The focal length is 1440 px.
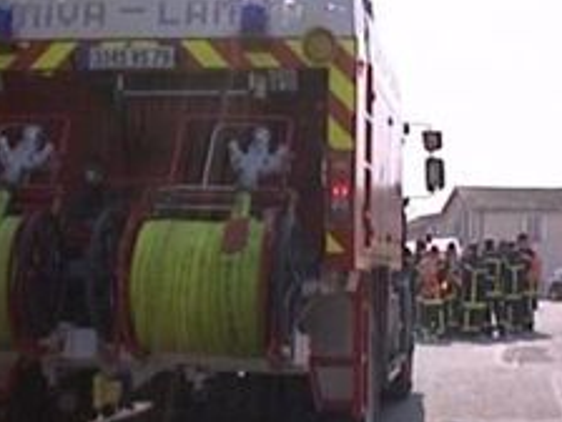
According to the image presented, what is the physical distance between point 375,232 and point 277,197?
1867mm

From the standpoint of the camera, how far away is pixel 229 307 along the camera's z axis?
6.88m

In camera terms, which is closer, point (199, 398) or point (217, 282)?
point (217, 282)

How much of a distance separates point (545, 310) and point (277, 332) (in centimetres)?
3430

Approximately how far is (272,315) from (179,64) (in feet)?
6.07

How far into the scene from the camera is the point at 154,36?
8117mm

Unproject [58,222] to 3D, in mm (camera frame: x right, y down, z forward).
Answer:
(-1150, 59, 7680)

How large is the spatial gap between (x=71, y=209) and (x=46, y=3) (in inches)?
46.3

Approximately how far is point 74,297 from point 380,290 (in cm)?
349

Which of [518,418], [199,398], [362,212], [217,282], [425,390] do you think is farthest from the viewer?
[425,390]

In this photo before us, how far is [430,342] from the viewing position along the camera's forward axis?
23157 millimetres

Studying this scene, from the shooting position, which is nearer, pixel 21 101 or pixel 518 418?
pixel 21 101

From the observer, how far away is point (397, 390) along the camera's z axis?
1387 centimetres

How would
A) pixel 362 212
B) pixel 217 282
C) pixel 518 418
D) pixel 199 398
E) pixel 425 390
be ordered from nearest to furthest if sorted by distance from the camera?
pixel 217 282
pixel 362 212
pixel 199 398
pixel 518 418
pixel 425 390

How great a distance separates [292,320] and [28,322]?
1298mm

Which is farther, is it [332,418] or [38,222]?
[332,418]

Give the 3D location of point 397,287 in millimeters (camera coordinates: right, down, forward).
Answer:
(1045, 687, 12854)

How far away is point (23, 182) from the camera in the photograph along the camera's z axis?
326 inches

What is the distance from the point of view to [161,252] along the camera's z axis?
703cm

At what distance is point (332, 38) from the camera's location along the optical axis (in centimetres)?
785

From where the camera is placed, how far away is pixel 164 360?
7254 mm

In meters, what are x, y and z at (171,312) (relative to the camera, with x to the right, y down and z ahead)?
(-0.52, 0.49, 6.97)

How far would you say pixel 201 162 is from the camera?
8.42m
